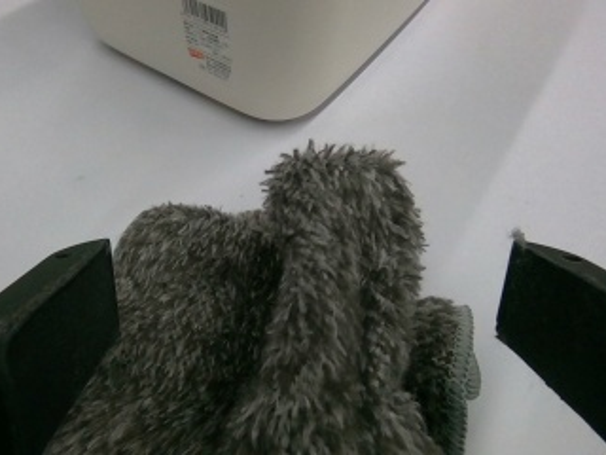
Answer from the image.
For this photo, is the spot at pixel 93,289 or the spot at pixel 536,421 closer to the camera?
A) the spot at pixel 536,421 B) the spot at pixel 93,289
B
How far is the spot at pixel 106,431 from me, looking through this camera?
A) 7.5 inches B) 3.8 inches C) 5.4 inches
B
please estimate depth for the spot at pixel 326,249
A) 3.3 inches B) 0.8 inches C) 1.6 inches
A
